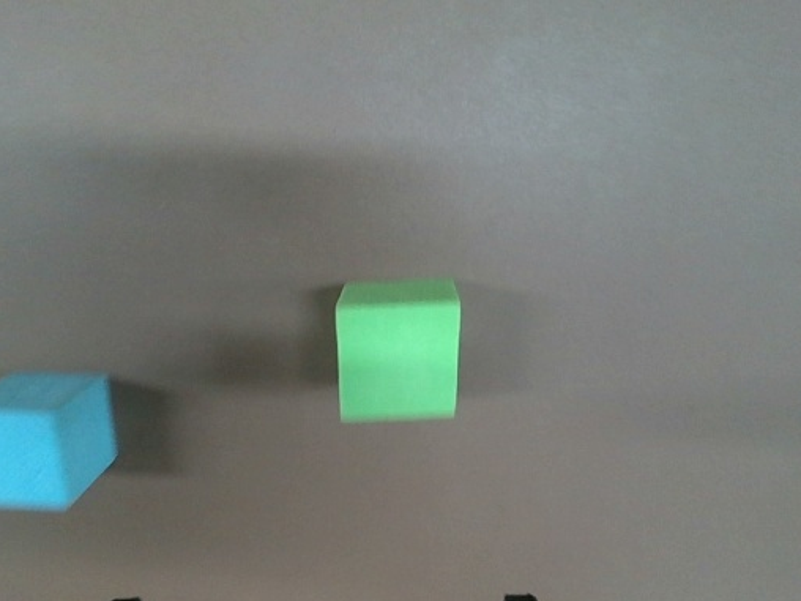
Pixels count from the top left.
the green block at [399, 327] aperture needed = 5.8 centimeters
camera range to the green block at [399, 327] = 29.3 centimeters
